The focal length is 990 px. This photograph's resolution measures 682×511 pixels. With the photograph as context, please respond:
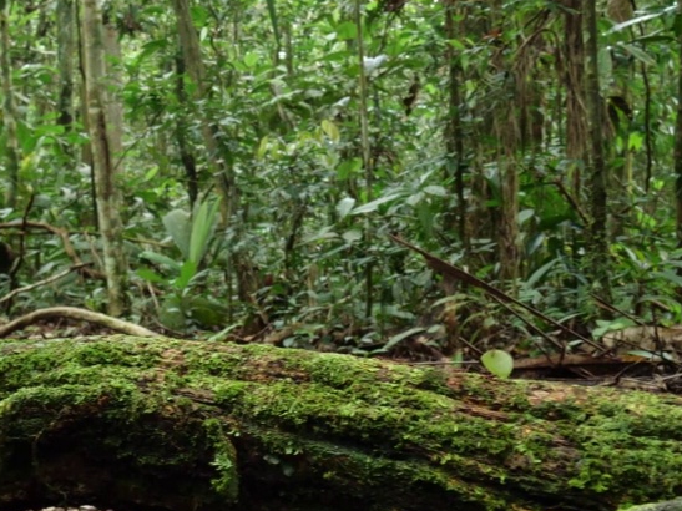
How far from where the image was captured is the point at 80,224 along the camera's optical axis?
6.14m

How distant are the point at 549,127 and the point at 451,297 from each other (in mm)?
1622

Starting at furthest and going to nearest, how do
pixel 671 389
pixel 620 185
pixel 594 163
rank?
pixel 620 185 > pixel 594 163 > pixel 671 389

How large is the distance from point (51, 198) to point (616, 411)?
510cm

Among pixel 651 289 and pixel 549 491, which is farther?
pixel 651 289

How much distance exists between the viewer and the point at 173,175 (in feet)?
21.5

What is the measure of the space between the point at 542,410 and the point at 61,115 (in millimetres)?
6801

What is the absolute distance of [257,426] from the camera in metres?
1.76

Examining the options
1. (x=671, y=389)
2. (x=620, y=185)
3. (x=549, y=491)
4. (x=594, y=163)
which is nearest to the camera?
(x=549, y=491)

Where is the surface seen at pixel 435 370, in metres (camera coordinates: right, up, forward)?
(0.17, -0.22, 1.92)

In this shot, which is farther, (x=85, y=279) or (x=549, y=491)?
(x=85, y=279)

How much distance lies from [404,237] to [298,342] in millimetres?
680

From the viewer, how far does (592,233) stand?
12.1ft

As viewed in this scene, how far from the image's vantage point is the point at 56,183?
6.36m

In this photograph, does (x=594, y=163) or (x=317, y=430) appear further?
(x=594, y=163)

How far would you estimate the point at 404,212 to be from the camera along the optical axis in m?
4.34

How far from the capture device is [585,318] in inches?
142

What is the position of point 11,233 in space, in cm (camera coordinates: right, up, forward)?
(-189, 13, 552)

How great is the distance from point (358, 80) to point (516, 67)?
121 centimetres

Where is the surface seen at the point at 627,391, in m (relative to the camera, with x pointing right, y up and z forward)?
(0.51, -0.25, 1.91)

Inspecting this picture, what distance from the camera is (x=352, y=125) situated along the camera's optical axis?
204 inches

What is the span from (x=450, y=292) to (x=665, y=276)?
75 cm

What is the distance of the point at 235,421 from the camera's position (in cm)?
176
